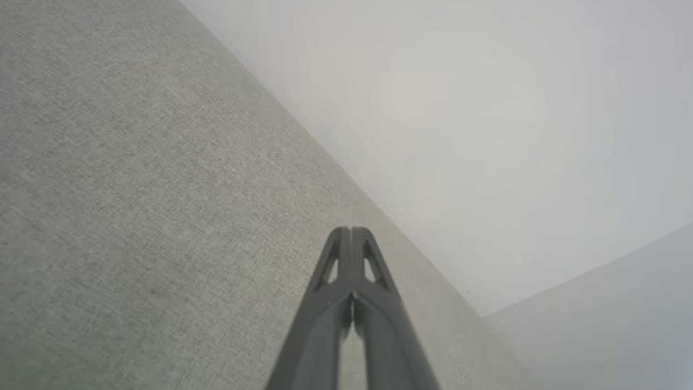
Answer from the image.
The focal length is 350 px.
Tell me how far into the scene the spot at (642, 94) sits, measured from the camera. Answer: 0.499m, roughly.
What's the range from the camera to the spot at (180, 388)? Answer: I'd say 0.154m.
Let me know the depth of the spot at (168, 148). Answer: It's roughly 0.216m from the lens.
